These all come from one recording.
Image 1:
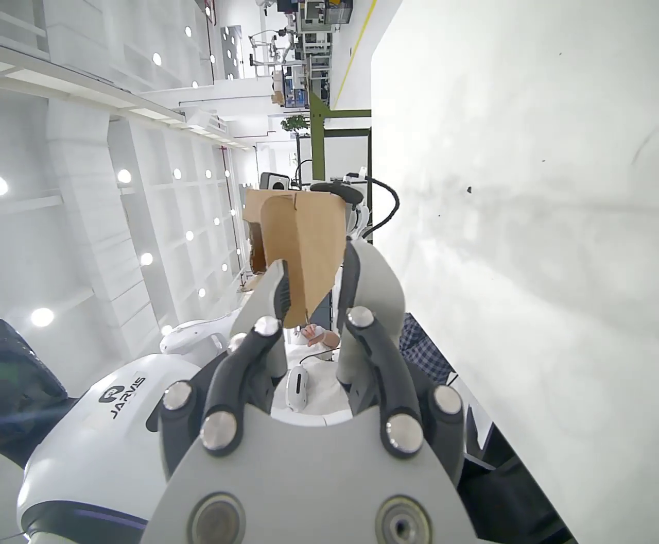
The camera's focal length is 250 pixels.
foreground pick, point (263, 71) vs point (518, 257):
point (518, 257)
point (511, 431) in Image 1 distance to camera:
0.8 ft
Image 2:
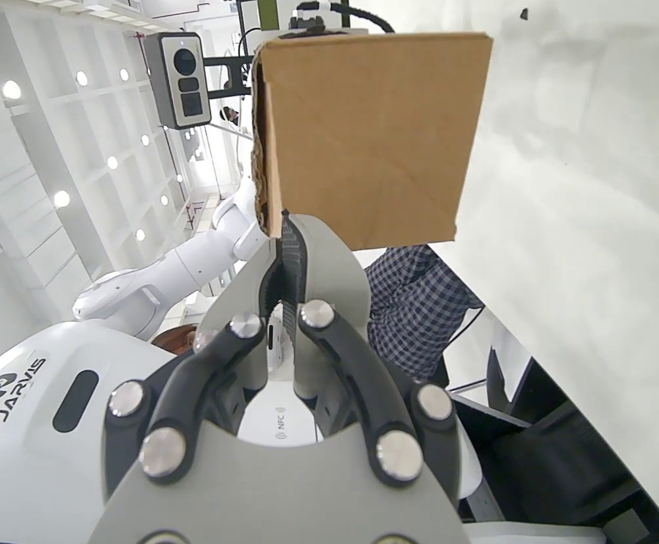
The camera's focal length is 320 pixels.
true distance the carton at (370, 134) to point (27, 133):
17.9 ft
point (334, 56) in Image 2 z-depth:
0.4 ft
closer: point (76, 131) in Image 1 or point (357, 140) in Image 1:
point (357, 140) in Image 1
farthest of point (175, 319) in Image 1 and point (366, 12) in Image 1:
point (175, 319) in Image 1
